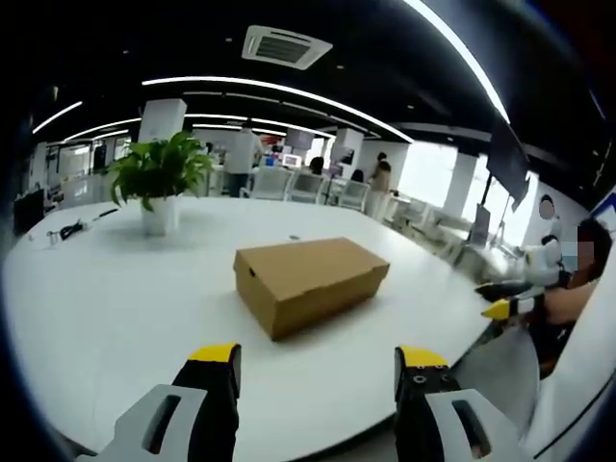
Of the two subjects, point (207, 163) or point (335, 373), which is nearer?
point (335, 373)

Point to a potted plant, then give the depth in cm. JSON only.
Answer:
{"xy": [159, 188], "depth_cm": 42.8}

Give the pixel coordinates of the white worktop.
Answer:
[106,308]

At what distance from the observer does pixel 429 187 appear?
4.706 m

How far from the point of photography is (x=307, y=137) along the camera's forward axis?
3262 millimetres

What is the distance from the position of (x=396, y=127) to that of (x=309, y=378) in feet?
19.210

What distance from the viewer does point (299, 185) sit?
261.0 centimetres

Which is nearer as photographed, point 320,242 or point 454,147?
point 320,242

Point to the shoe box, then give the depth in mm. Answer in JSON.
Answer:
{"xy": [310, 284], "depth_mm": 308}

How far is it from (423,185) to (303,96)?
390.2 centimetres

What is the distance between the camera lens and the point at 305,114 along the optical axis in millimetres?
5190

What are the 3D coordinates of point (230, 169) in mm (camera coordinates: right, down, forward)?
(-1199, -1086, 2468)

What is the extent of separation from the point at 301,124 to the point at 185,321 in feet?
22.656

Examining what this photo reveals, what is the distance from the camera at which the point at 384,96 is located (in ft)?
10.406

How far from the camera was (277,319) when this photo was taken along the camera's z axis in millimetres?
276

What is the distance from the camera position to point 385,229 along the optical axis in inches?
45.51

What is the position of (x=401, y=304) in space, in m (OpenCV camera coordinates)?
(0.209, 0.138, 0.463)

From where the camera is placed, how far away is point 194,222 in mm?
648

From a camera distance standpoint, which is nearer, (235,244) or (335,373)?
(335,373)

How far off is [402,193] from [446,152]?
1803 millimetres
